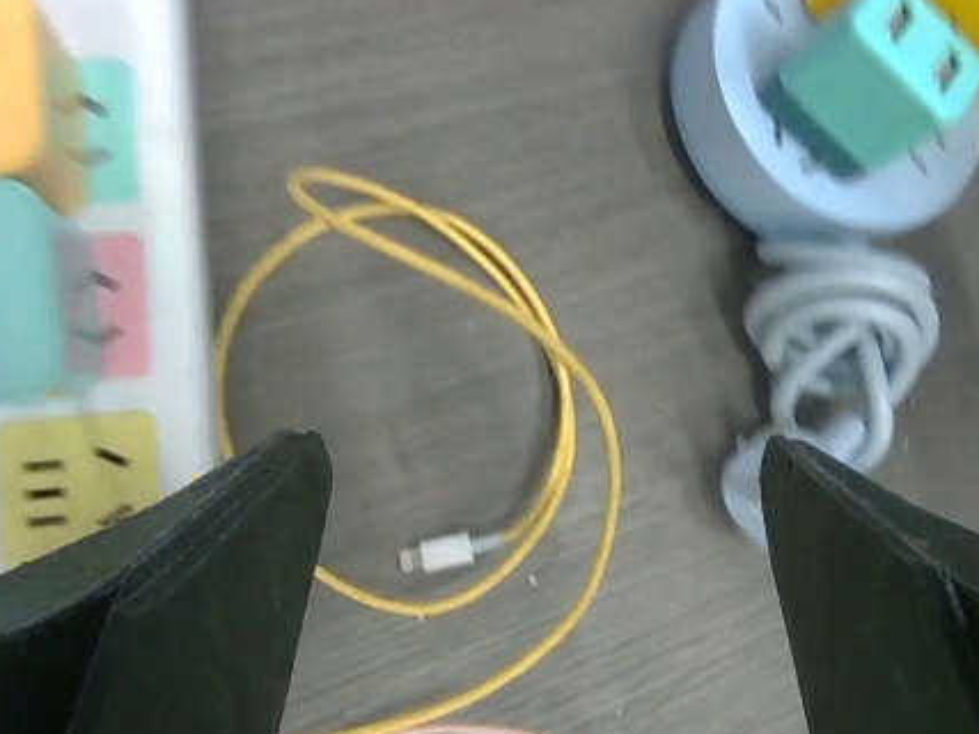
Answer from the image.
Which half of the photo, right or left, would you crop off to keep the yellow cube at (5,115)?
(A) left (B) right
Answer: B
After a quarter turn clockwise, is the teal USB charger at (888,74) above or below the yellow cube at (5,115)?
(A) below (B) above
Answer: A
